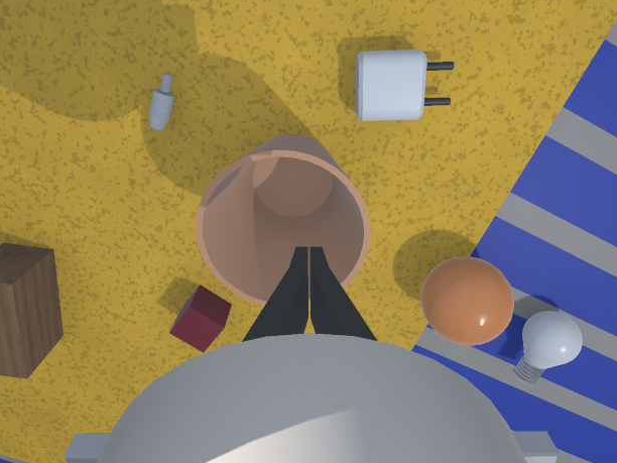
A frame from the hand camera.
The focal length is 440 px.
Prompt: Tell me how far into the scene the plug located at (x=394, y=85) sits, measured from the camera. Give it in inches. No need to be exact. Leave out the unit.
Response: 9

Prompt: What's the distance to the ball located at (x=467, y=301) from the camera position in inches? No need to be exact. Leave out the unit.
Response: 10

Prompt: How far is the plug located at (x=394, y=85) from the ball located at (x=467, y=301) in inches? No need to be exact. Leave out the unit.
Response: 5

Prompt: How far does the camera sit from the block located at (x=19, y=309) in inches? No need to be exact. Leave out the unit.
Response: 11

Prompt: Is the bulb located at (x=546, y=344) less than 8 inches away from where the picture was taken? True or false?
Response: False.

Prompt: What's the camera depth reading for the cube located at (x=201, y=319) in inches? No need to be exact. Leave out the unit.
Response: 12

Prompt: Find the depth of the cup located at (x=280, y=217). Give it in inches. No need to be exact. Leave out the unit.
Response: 11

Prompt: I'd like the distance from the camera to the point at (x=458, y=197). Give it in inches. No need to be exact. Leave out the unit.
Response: 11

